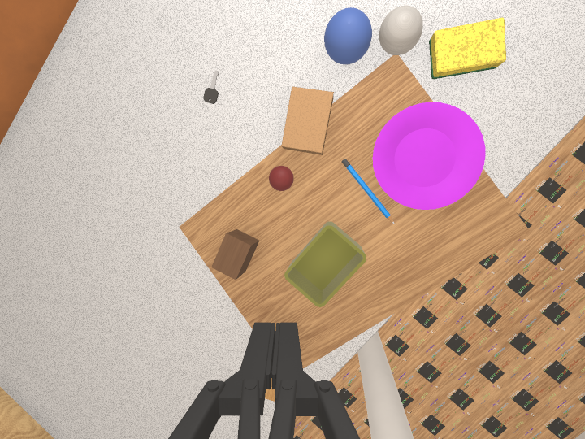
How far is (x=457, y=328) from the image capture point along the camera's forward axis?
4.221 ft

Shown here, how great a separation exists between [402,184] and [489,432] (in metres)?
1.637

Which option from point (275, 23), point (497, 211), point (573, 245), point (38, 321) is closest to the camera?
point (497, 211)

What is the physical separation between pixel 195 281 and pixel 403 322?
118.3cm

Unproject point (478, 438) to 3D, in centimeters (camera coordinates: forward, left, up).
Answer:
(131.7, -92.7, -108.8)

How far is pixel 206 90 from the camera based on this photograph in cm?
44.7

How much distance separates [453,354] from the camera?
4.266ft

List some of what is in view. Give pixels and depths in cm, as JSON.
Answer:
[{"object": "ball", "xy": [281, 178], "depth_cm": 40.2}, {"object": "bin", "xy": [325, 264], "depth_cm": 44.0}, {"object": "plate", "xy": [429, 155], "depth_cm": 40.1}, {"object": "box", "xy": [307, 120], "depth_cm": 40.5}, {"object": "block", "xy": [235, 254], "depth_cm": 41.4}, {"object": "pencil", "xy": [367, 189], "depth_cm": 41.5}]

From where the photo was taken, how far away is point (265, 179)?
446 millimetres

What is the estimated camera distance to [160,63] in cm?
45.8

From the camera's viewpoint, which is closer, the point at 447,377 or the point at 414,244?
the point at 414,244

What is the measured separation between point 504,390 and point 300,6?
176.6 centimetres

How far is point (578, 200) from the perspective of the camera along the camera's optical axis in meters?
1.163

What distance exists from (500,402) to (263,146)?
1686 mm

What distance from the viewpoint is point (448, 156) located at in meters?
0.397

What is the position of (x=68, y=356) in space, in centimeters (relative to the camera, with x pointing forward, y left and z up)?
(54.1, 45.7, -27.9)

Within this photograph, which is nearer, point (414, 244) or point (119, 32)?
point (414, 244)

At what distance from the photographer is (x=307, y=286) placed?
0.417m
